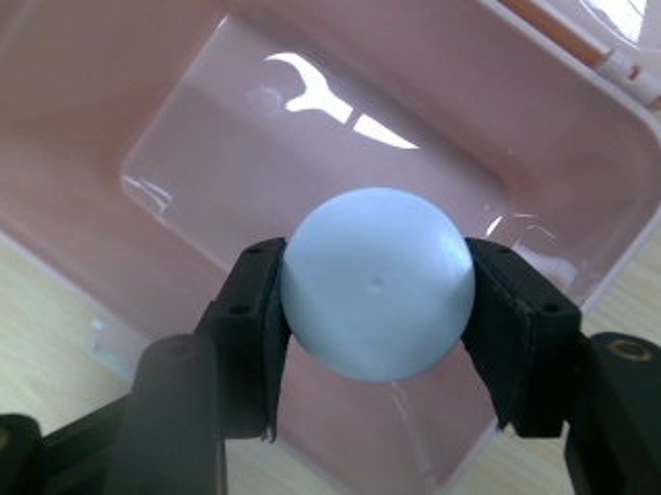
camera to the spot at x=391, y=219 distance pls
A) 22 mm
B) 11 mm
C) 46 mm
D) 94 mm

D)

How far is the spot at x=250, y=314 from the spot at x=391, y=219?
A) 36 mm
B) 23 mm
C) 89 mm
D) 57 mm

A)

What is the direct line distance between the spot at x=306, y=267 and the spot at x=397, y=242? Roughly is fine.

19 mm.

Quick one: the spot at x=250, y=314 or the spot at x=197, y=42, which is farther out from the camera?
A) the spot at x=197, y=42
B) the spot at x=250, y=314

A)

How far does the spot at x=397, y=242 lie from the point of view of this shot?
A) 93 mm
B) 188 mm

A)

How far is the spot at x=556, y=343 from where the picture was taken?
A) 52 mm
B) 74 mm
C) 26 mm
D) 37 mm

B)

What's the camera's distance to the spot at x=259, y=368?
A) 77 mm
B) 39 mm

A)

